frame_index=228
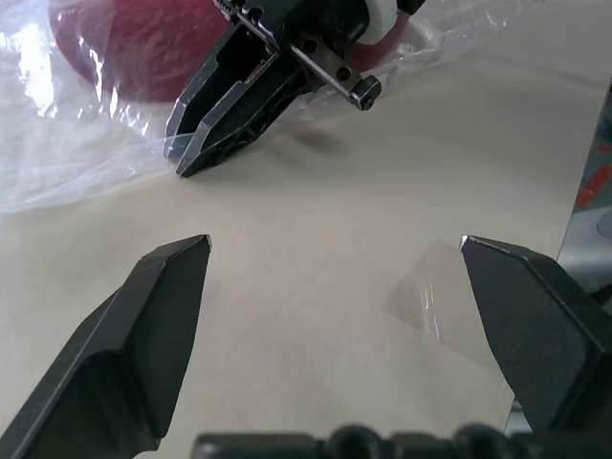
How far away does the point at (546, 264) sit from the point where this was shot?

~76 millimeters

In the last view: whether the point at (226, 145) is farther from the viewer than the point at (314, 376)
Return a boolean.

True

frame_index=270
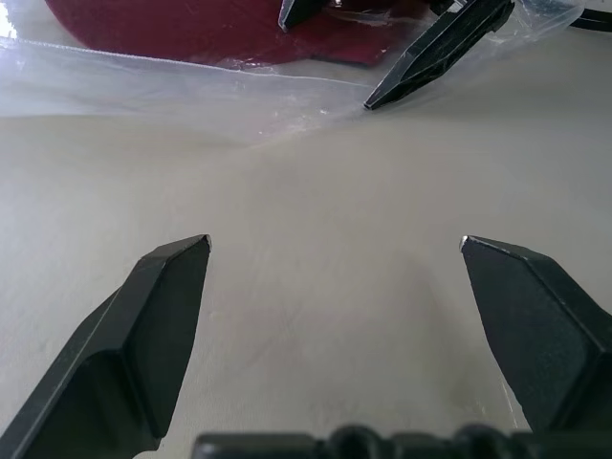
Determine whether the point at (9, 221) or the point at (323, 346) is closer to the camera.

The point at (323, 346)

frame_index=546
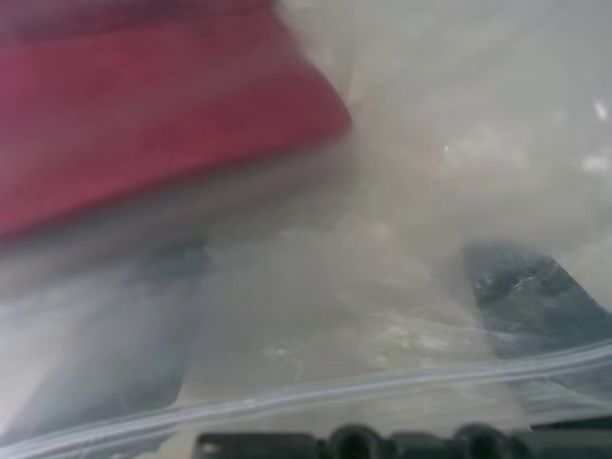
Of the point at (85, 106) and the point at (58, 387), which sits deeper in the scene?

The point at (85, 106)

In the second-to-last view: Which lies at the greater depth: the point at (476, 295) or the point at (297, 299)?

The point at (297, 299)

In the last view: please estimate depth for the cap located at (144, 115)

~185 millimeters

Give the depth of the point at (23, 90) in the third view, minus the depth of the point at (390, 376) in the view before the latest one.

45 millimeters

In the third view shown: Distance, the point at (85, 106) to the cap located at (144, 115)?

~27 millimeters

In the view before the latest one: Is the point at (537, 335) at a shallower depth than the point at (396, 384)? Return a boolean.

True

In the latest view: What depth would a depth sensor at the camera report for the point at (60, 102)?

~174 millimeters

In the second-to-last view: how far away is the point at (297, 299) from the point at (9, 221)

~111 millimeters

